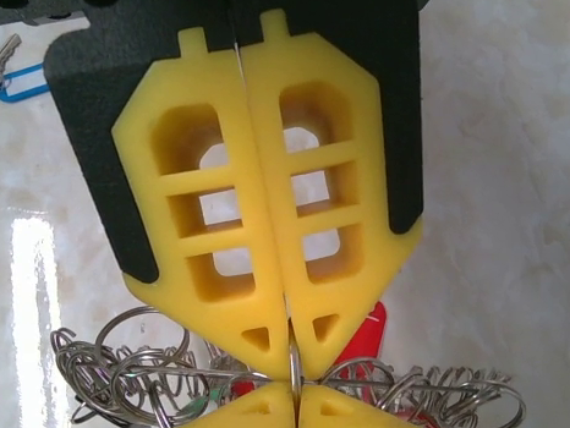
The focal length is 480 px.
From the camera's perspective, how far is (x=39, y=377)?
9.81 inches

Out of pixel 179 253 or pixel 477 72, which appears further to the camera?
pixel 477 72

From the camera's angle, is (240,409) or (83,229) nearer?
(240,409)

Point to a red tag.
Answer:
[368, 332]

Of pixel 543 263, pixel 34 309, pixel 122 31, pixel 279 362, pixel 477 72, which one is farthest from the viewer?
pixel 477 72

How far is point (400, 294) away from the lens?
275 millimetres

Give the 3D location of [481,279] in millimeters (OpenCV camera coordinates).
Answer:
(117, 39, 281)

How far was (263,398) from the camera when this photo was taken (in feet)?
0.271

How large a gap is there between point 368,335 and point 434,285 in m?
0.052

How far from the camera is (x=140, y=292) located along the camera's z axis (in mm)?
82

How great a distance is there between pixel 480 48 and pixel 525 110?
5.8 centimetres

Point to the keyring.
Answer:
(294, 363)

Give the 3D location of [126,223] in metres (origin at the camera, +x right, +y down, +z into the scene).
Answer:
(-0.025, 0.002, 0.078)

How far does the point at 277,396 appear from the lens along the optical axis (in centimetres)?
8.3

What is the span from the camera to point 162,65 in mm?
70

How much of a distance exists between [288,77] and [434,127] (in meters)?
0.269

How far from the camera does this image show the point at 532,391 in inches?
10.14

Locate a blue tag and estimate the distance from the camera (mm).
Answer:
(7, 95), 311 mm

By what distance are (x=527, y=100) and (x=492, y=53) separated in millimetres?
45

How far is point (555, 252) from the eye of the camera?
0.951 ft
